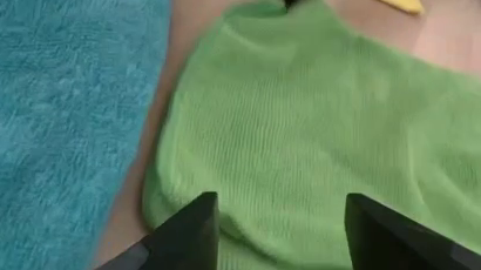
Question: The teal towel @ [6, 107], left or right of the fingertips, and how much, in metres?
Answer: 0.096 metres to the left

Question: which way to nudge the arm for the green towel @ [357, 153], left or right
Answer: right

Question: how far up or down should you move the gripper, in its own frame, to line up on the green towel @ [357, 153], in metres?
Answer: 0.021 metres down

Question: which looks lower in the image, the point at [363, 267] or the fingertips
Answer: the point at [363, 267]

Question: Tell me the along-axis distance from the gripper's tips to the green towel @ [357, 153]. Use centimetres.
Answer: 11.0 centimetres

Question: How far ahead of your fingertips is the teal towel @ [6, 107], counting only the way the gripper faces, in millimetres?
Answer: 39 millimetres

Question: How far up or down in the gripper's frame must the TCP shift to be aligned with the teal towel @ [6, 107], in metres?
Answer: 0.023 metres up

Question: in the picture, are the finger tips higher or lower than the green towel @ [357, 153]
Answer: lower

